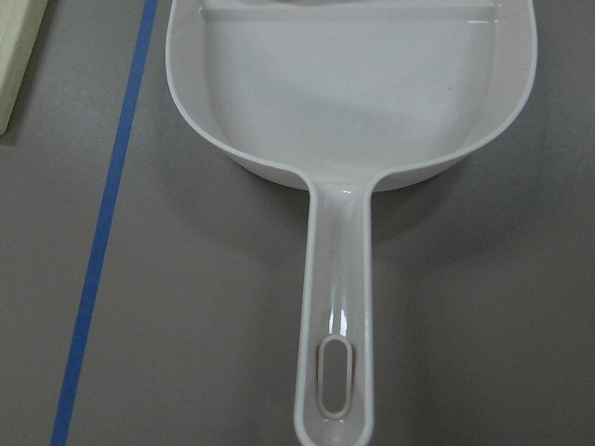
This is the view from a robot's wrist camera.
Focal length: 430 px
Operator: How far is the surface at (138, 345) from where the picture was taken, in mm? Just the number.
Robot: 274
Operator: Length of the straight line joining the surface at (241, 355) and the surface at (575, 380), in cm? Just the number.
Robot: 19.7
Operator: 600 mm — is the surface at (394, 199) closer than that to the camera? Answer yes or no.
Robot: yes
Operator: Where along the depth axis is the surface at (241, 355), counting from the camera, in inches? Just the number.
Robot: 10.5
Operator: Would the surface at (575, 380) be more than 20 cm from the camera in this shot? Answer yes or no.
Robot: yes
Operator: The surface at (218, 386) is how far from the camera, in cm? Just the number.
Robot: 26.5
